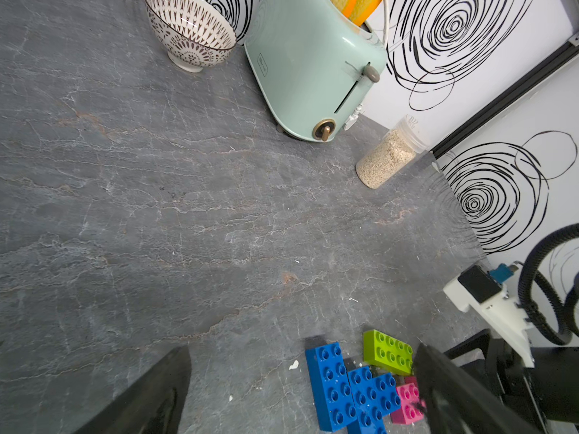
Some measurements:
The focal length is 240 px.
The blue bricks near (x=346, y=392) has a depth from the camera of 22.9 cm.
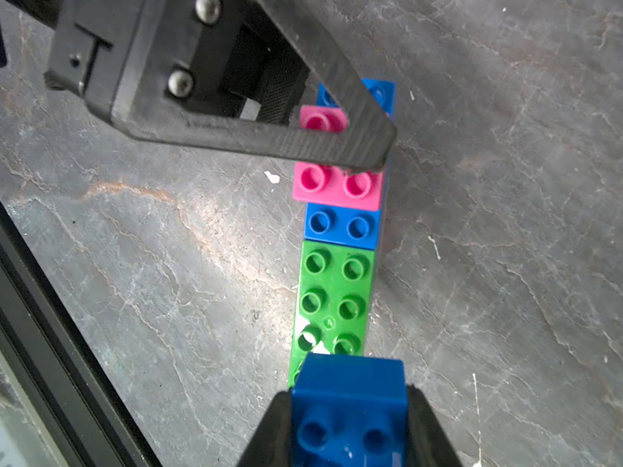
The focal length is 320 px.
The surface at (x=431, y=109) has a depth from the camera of 19.4 cm.
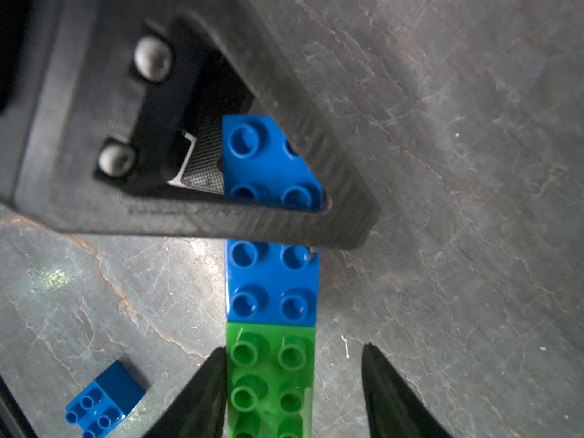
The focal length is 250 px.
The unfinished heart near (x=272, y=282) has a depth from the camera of 8.1 cm.
